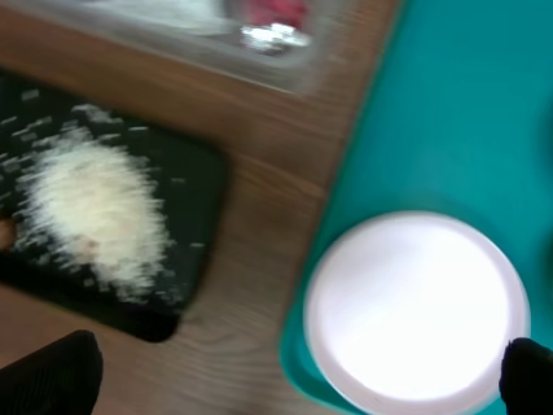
Q: How far apart are the surface at <328, 253> and the surface at <312, 363> in real space, point to point, in centimetres?
A: About 10.9 cm.
Q: Work out how far the surface at <165, 23> is from the camera's viewpoint. Answer in centimetres.
A: Its depth is about 33.5 cm.
Q: what depth is the surface at <408, 188> at
Answer in centimetres.
A: The surface at <408, 188> sits about 36.4 cm away.
Q: The surface at <343, 199> — depth, in centimetres?
A: Roughly 37.3 cm.
